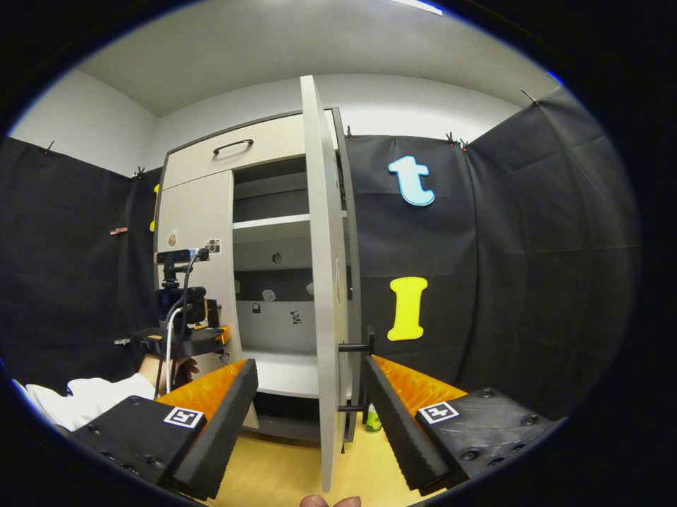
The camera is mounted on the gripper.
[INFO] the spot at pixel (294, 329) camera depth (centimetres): 64
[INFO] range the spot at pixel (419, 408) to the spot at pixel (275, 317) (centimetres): 65
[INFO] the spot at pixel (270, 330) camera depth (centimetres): 65
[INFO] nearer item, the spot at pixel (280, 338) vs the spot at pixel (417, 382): spot at pixel (417, 382)
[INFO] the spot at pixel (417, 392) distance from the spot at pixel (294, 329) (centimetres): 62
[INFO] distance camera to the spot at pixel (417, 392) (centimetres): 8
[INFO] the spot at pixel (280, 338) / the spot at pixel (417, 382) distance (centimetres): 64
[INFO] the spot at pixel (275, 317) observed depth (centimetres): 65
